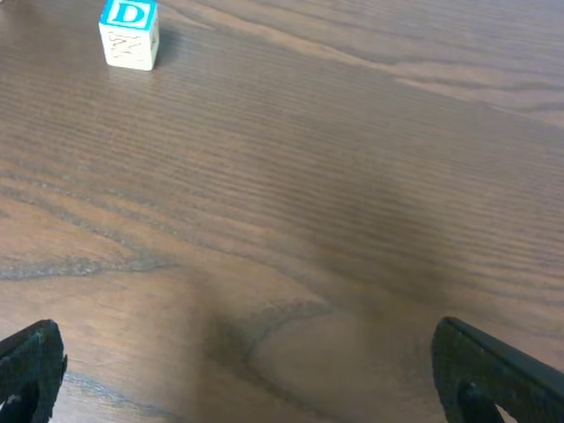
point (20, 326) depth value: 156 mm
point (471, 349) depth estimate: 82 mm
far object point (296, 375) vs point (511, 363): point (296, 375)
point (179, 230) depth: 195 mm
